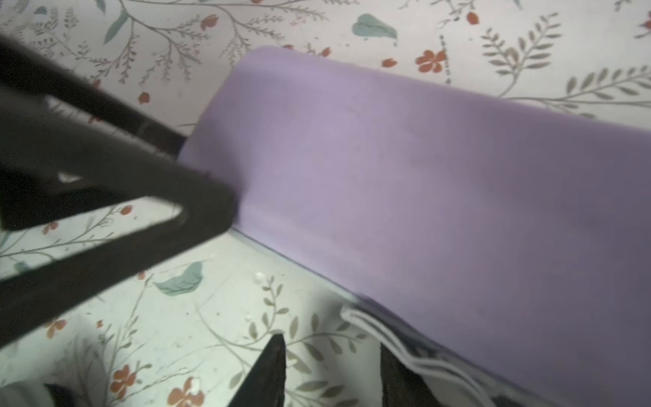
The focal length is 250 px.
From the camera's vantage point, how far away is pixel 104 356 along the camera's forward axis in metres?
0.130

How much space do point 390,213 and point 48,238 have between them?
8.41 inches

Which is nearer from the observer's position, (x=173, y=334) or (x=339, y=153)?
(x=339, y=153)

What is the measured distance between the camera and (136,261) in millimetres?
67

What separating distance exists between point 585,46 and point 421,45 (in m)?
0.081

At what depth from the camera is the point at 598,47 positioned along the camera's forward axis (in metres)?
0.125

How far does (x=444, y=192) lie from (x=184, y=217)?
7.9 cm

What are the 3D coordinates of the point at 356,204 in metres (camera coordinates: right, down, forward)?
(0.011, 0.000, 0.086)

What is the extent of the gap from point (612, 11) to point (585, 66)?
0.125 feet

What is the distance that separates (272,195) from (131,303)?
10.8 cm

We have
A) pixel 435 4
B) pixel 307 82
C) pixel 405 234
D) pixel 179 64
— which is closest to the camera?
pixel 405 234

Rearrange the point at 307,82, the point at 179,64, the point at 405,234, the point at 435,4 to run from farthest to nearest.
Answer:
the point at 179,64 → the point at 435,4 → the point at 307,82 → the point at 405,234

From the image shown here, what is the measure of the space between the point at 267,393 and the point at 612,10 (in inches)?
9.03

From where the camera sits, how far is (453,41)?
0.479 feet

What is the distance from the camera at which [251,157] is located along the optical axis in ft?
0.325

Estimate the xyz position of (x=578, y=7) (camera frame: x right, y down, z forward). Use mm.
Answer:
(139, -100, 135)

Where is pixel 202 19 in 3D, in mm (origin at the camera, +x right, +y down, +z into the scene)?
(-98, -138, 208)

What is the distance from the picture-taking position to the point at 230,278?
12.8 centimetres

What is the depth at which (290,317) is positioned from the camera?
0.376ft

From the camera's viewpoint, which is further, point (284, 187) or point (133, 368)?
point (133, 368)

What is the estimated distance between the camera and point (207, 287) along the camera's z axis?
130mm

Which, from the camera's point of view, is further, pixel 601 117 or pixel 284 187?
pixel 601 117

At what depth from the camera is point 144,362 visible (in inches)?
4.89
